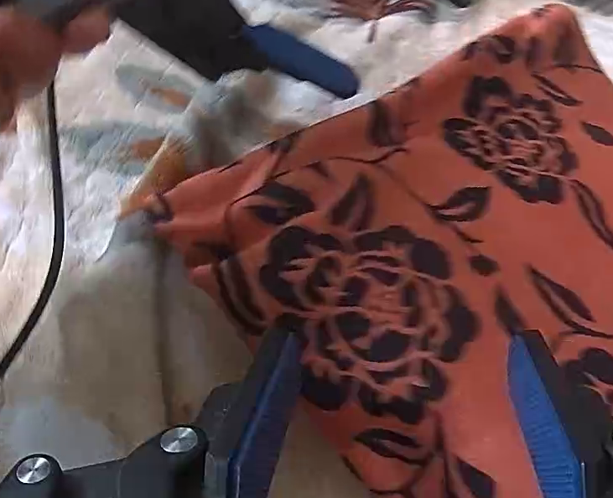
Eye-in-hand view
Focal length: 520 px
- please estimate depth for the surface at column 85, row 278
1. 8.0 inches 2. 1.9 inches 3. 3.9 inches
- 1
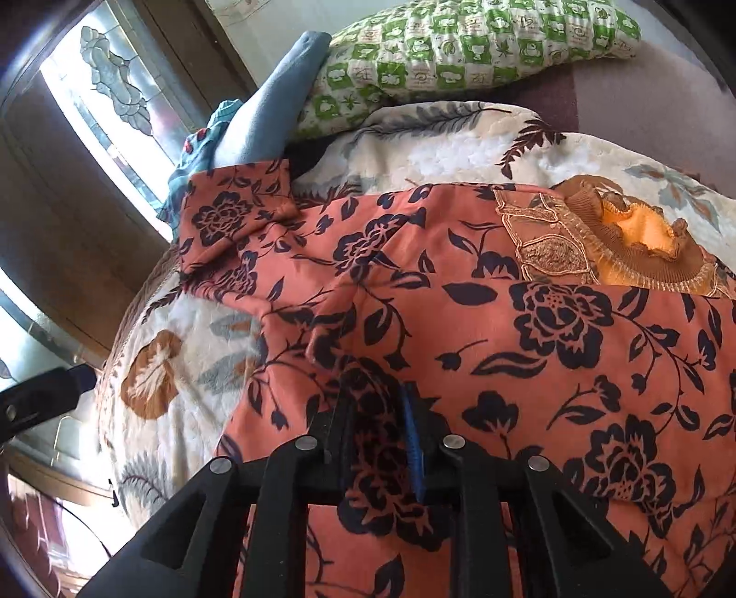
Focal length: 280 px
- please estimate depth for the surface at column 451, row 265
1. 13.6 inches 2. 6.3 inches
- 2
